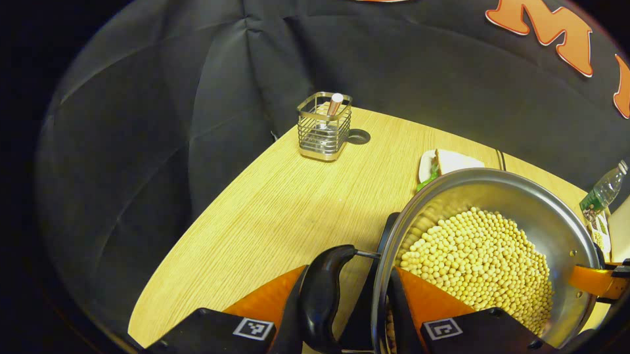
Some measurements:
Camera-to-steel pot at pixel (517,197) range? In cm, please. It's about 14.8 centimetres away.
Looking at this photo, what's the depth of the surface at (326,315)? In cm, please. It's 9.1 centimetres away.
is the camera less than 40 centimetres away from the surface at (225,148)
Answer yes or no. no
The surface at (417,328) is how far from the steel pot at pixel (517,197)? In cm, please. Approximately 21.2 centimetres.
In terms of distance from the camera, does the surface at (512,88) exceed the surface at (380,322)? Answer yes or no. yes
How far from the camera would you say the surface at (230,92) is? In cm, please. I'd say 57.0 centimetres.
